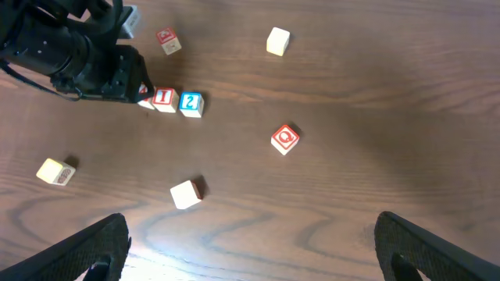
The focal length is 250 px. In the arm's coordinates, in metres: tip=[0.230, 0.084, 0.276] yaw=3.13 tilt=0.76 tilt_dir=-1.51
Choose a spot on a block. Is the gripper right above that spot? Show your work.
Block: pixel (278, 39)
Going straight down, the gripper lands at: (261, 227)
Offset right in the image: about 0.032 m
Offset up in the image: about 0.296 m
Image right, in the arm's axes = (cos(yaw), sin(yaw)) = (cos(3.13), sin(3.13)) = (-1.000, 0.012)
Image up, in the arm's axes = (-sin(yaw), cos(yaw)) = (-0.012, -1.000)
Move = offset right * image right + offset up * image up = 0.032 * (-1.000, 0.012) + 0.296 * (-0.012, -1.000) = (-0.036, -0.296) m
Goal = tip + move = (0.230, 0.084) + (-0.036, -0.296) = (0.194, -0.212) m
Length of the move = sqrt((-0.036)^2 + (-0.296)^2) = 0.298 m
Lined up (within 0.02 m)? 0.298 >= 0.02, so no
